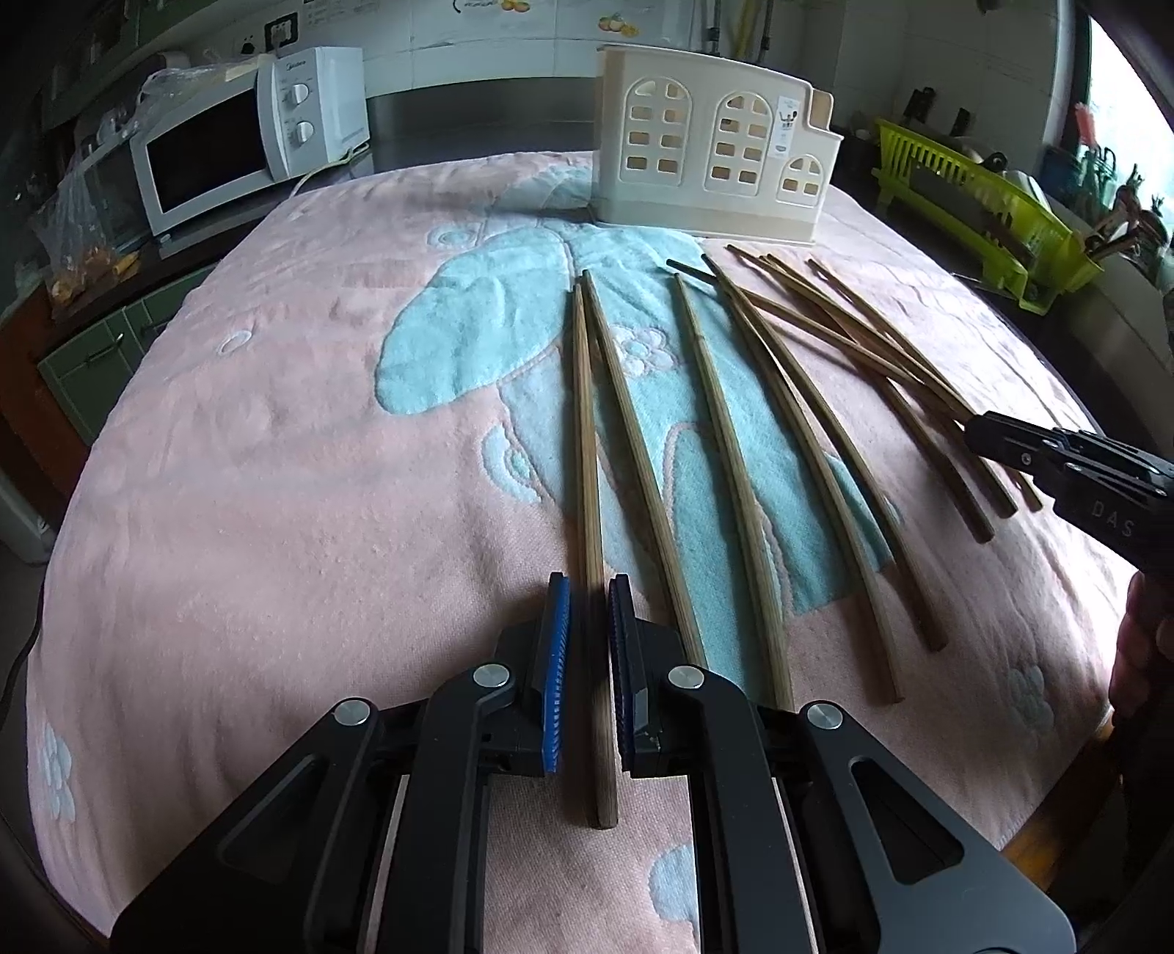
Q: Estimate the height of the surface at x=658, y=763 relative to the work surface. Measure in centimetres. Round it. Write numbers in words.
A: five centimetres
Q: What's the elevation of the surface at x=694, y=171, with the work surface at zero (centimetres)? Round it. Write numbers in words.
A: five centimetres
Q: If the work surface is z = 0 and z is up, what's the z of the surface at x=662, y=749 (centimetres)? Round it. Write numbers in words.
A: five centimetres
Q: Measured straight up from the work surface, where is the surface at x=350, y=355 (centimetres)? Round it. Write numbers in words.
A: zero centimetres
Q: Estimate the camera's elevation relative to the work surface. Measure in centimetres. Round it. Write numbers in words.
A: twelve centimetres
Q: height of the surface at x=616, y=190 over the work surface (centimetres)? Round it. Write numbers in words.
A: three centimetres
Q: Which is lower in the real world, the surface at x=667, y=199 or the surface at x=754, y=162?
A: the surface at x=667, y=199
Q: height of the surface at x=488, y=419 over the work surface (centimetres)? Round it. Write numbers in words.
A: zero centimetres
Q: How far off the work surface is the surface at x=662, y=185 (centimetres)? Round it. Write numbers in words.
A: four centimetres
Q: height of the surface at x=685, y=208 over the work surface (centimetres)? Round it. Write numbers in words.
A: two centimetres
